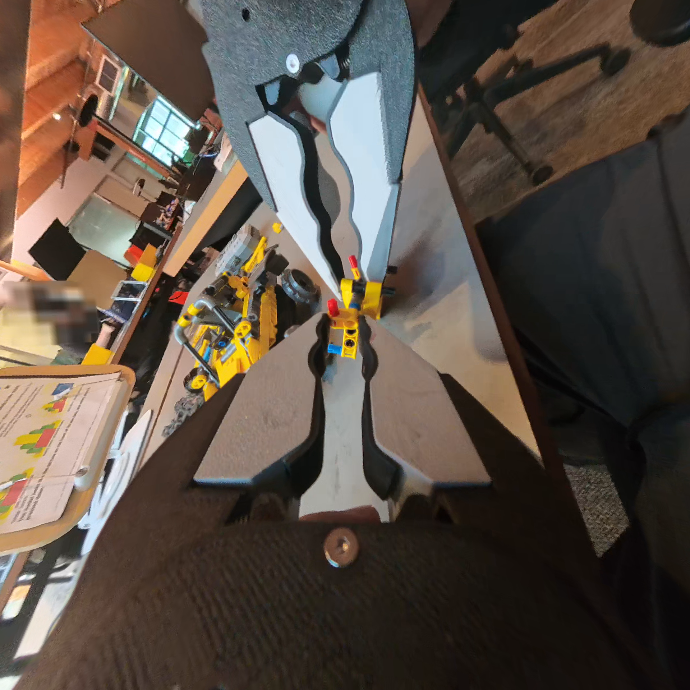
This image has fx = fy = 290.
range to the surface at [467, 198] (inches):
45.2
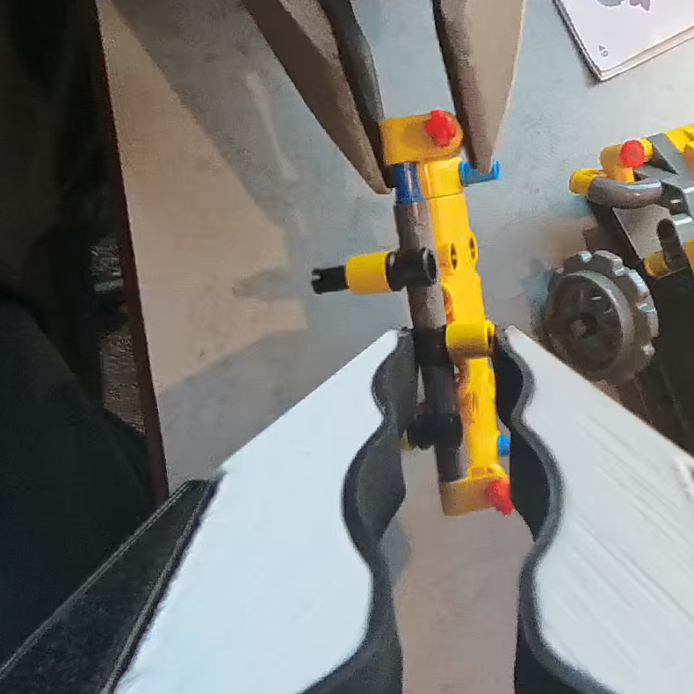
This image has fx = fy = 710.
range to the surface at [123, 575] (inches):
3.3
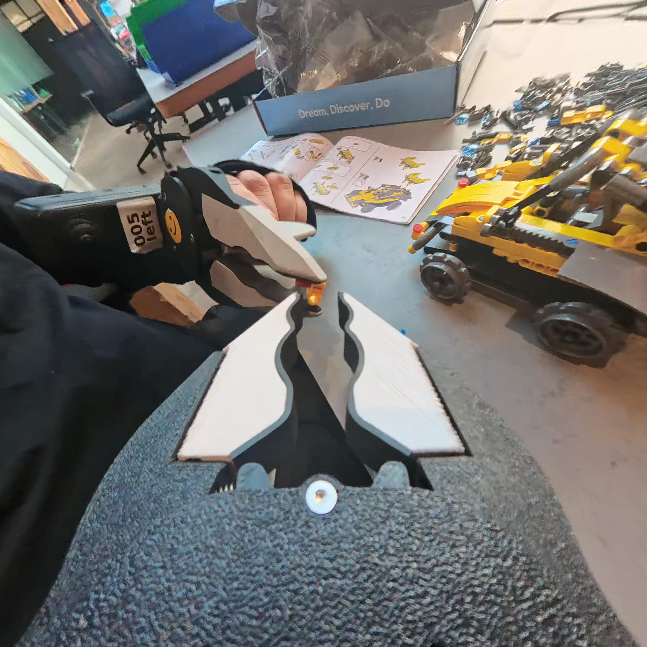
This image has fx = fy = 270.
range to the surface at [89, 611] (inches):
1.5
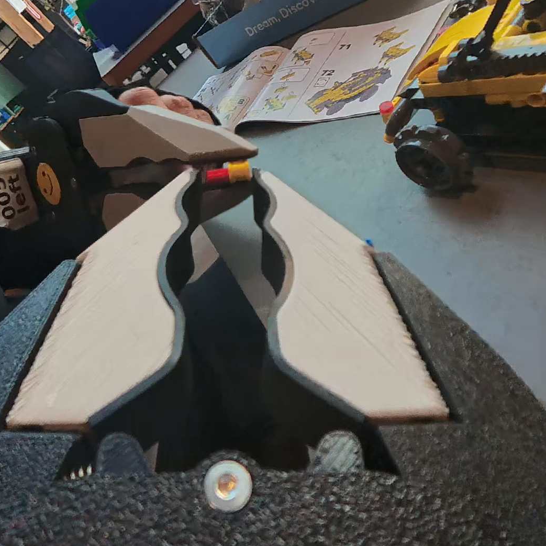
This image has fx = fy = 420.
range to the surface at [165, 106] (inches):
9.5
